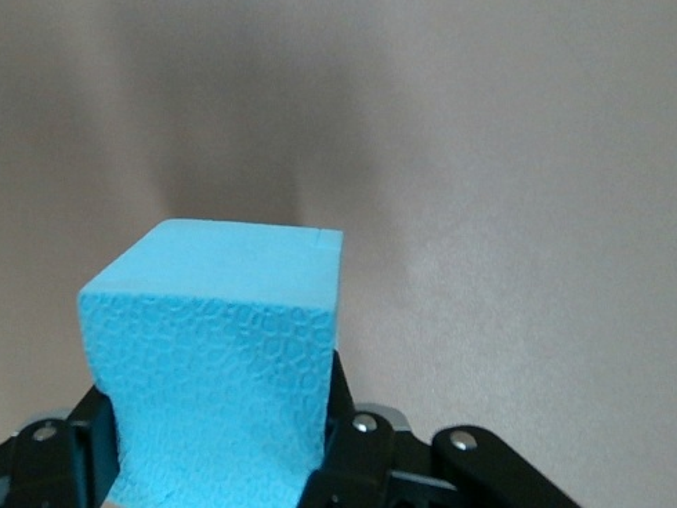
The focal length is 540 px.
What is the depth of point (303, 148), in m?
0.261
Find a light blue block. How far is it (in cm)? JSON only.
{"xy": [207, 325], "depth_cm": 11.9}
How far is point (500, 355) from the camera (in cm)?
24.5
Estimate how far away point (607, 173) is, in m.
0.235
